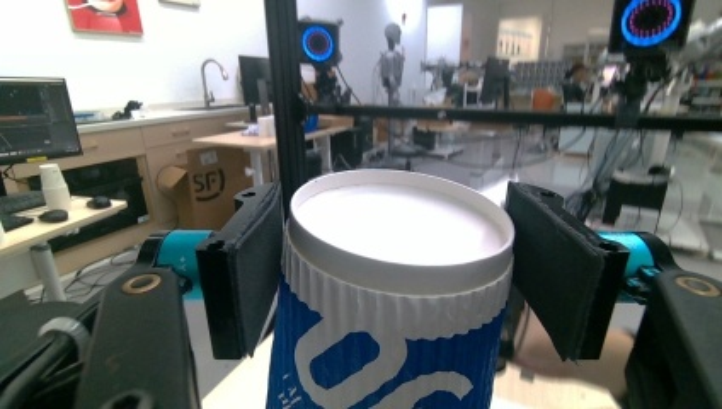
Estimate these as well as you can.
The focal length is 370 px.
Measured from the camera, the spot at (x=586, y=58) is 427.3 centimetres away.
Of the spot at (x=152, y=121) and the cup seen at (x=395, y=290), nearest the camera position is the cup seen at (x=395, y=290).
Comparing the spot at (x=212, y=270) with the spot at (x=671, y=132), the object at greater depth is the spot at (x=671, y=132).
